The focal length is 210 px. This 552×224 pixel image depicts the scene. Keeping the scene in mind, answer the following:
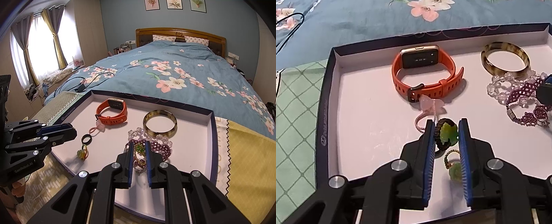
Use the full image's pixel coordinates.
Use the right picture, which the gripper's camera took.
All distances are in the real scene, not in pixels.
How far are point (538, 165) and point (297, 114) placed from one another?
0.239 meters

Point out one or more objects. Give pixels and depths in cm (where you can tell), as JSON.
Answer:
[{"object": "green flower ring", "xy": [454, 167]}, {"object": "white tray", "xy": [363, 111], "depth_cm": 19.7}, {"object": "horn bangle", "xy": [505, 58]}, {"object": "orange watch", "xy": [425, 72], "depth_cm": 22.2}, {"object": "pink flower ring", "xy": [432, 107]}]

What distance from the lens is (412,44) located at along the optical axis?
0.225m

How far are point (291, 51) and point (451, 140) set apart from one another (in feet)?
1.319

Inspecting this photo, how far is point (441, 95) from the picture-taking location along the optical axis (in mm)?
196

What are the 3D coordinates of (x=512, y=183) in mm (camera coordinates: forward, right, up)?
(67, 35, -28)

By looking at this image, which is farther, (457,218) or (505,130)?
(505,130)

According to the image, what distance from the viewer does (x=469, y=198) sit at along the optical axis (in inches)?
2.78

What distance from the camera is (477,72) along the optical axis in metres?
0.218

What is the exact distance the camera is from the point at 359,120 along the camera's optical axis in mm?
190

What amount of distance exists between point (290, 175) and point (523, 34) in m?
0.318

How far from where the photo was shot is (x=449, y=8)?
43.5 cm

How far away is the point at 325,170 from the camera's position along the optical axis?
14.0 cm

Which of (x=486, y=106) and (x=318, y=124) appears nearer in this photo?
(x=318, y=124)

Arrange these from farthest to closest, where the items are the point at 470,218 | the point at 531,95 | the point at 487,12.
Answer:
the point at 487,12 → the point at 531,95 → the point at 470,218

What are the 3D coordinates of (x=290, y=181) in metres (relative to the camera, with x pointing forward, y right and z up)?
(0.154, -0.113, -0.068)

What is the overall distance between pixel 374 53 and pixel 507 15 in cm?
37.8

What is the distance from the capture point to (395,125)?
0.611 feet
